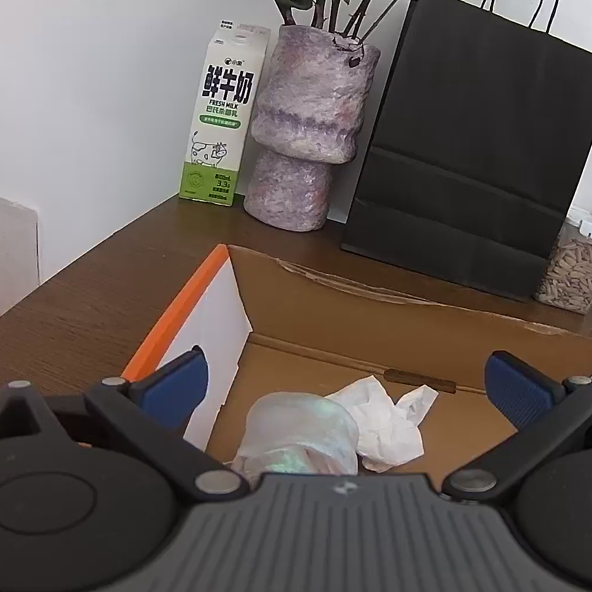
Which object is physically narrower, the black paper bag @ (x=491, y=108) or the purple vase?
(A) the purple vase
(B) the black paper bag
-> A
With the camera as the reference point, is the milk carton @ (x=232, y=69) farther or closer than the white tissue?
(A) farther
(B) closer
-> A
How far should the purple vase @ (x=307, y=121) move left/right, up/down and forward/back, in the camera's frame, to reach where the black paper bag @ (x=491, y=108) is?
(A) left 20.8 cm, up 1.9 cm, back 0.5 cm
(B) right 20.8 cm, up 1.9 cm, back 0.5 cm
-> B
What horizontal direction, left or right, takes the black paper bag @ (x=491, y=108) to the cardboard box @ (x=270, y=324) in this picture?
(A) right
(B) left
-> B
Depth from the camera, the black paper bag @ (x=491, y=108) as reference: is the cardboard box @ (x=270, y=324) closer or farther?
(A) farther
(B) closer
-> B
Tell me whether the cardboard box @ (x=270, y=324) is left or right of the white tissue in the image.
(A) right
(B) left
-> B
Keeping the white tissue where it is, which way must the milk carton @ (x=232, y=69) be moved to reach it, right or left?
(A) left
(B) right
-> B
